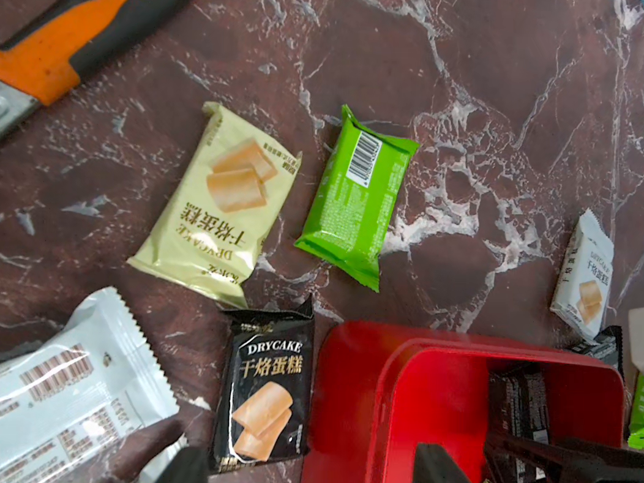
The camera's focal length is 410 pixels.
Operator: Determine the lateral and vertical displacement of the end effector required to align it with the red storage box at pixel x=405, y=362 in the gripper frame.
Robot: Right 4.0 centimeters / down 3.5 centimeters
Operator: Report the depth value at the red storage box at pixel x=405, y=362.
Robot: Roughly 17.0 centimeters
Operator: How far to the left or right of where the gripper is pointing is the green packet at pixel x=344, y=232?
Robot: Right 1.9 centimeters
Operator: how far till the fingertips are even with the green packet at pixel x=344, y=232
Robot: Roughly 12.4 centimeters
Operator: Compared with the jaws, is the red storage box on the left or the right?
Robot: Right
